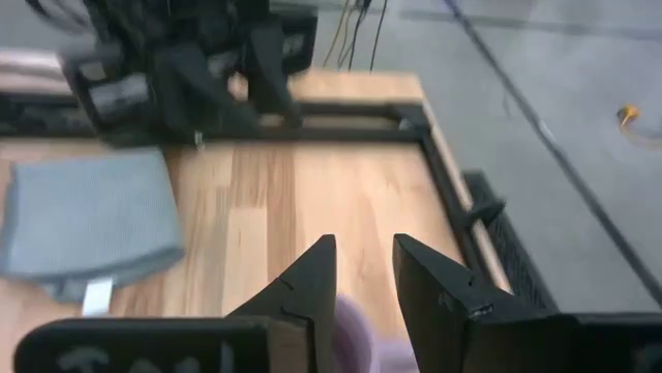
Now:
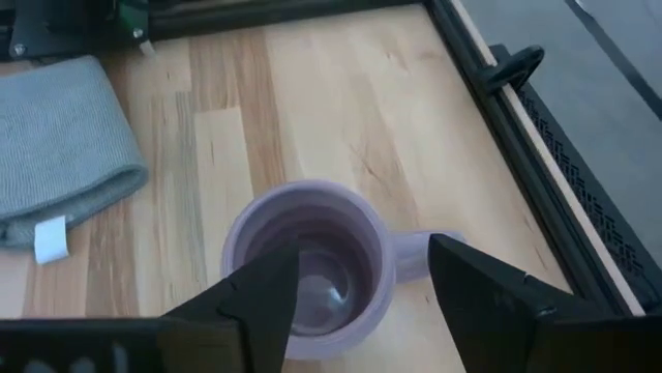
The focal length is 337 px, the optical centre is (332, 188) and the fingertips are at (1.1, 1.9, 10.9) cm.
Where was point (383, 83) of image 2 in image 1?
[381, 205]
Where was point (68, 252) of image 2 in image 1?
[109, 310]
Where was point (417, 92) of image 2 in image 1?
[406, 216]
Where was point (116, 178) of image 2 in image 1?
[159, 253]
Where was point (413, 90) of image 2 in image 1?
[403, 214]
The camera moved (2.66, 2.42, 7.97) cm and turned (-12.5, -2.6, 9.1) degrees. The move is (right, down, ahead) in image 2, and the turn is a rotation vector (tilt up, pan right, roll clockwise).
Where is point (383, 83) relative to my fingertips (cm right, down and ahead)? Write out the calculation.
Match in image 1: (381, 205)
Lens distortion: small
Corrected for the turn = (381, 205) rotated by (12.5, 2.6, -9.1) degrees = (394, 122)
Disparity in y = 122 - 83 = 39 px
Pixels from centre = 122 - 188 = -66 px
Depth = (focal length × move down - pixels from centre × move ahead) / disparity = (337 × 2.42 - (-66) × 7.97) / 39 = (815.54 - (-526.02)) / 39 = 1341.56 / 39 = 34.4 cm
Right of the camera = (x - centre x) × depth / focal length = (383 - 332) × 34.4 / 337 = 5.2 cm
Down from the camera = (y - centre y) × depth / focal length = (83 - 188) × 34.4 / 337 = -10.7 cm
Offset = (right, down, depth) - fingertips = (5.2, -10.7, 34.4) - (1.1, 1.9, 10.9) = (4.1, -12.6, 23.5) cm
Is that point where the fingertips would close? no
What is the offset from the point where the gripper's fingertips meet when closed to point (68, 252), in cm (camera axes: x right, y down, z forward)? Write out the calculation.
Match in image 1: (109, 310)
Lens distortion: small
Corrected for the turn = (109, 310) rotated by (12.5, 2.6, -9.1) degrees = (157, 259)
Disparity in x = 157 - 68 = 89 px
Pixels from centre = 157 - 332 = -175 px
Depth = (focal length × move right - pixels from centre × move ahead) / disparity = (337 × 2.66 - (-175) × 7.97) / 89 = (896.42 - (-1394.75)) / 89 = 2291.17 / 89 = 25.7 cm
Right of the camera ≈ -20.4 cm
Down from the camera ≈ 4.9 cm
Offset = (right, down, depth) - fingertips = (-20.4, 4.9, 25.7) - (1.1, 1.9, 10.9) = (-21.5, 3.0, 14.8) cm
Is that point where the fingertips would close? no
